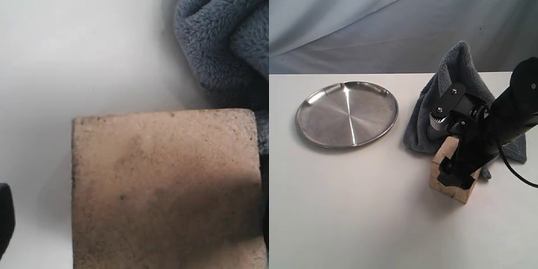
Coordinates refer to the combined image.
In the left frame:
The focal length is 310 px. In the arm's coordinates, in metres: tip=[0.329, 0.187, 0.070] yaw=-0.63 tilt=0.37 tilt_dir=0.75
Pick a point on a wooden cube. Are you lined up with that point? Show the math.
Wooden cube: at (167, 199)
Going straight down, the gripper lands at: (139, 222)
Gap right in the picture ≈ 0.012 m
Gap up in the picture ≈ 0.010 m
Picture right, in the arm's axes = (cos(yaw), sin(yaw)) = (cos(-0.63), sin(-0.63)) = (0.808, -0.589)
Picture up, in the arm's axes = (-sin(yaw), cos(yaw)) = (0.589, 0.808)
Move = gap right × picture right + gap up × picture up = 0.012 × (0.808, -0.589) + 0.010 × (0.589, 0.808) = (0.016, 0.001) m
Goal = tip + move = (0.329, 0.187) + (0.016, 0.001) = (0.345, 0.188) m
Length of the move = √(0.016² + 0.001²) = 0.016 m
Lined up (within 0.02 m)? 0.016 < 0.02, so yes
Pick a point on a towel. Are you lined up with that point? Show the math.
Towel: at (260, 57)
Going straight down, the gripper lands at: (139, 222)
Gap right in the picture ≈ 0.065 m
Gap up in the picture ≈ 0.077 m
Picture right, in the arm's axes = (cos(yaw), sin(yaw)) = (cos(-0.63), sin(-0.63)) = (0.808, -0.589)
Picture up, in the arm's axes = (-sin(yaw), cos(yaw)) = (0.589, 0.808)
Move = gap right × picture right + gap up × picture up = 0.065 × (0.808, -0.589) + 0.077 × (0.589, 0.808) = (0.098, 0.024) m
Goal = tip + move = (0.329, 0.187) + (0.098, 0.024) = (0.427, 0.211) m
Length of the move = √(0.098² + 0.024²) = 0.101 m
Lined up (within 0.02 m)? 0.101 ≥ 0.02, so no
